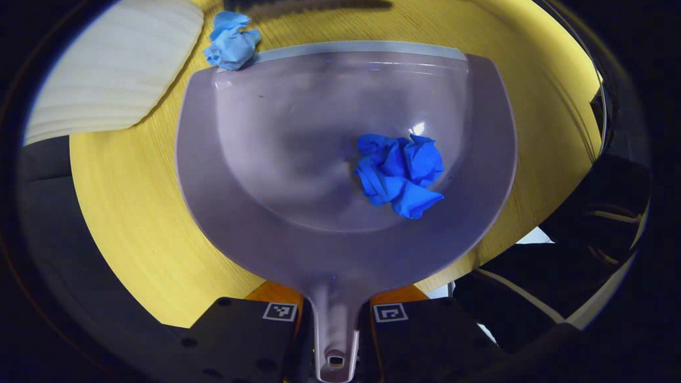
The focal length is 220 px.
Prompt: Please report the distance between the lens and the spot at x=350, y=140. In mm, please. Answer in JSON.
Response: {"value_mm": 141}

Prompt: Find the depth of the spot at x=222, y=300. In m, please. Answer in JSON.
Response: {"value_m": 0.076}

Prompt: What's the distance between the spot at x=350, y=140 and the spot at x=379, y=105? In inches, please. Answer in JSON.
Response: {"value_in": 1.4}

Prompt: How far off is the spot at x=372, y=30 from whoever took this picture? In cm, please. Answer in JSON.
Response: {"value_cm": 12.2}

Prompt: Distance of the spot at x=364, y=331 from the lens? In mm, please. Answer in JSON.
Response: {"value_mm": 72}

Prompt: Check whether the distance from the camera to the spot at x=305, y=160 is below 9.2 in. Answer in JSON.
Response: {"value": true}

